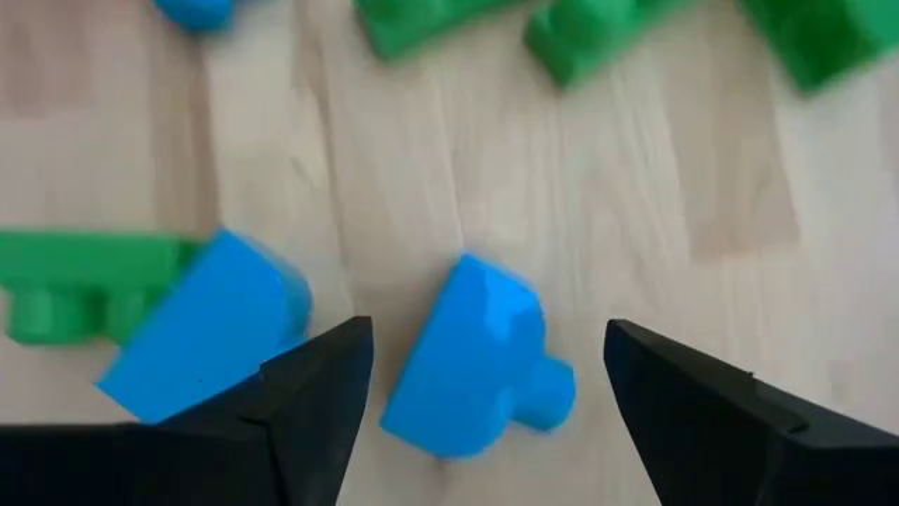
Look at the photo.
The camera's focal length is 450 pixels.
Q: A tool is carried from the green block at 86,280 straight over to the blue block at 482,380. Does it head left or right in the picture?
A: right
Q: Should the camera pan left to bring the green block at 86,280 to the centre of the shot?
A: yes
Q: If a horizontal line swept down the image from its top edge, which would it touch first, the green block at 86,280 or the blue block at 482,380?
A: the green block
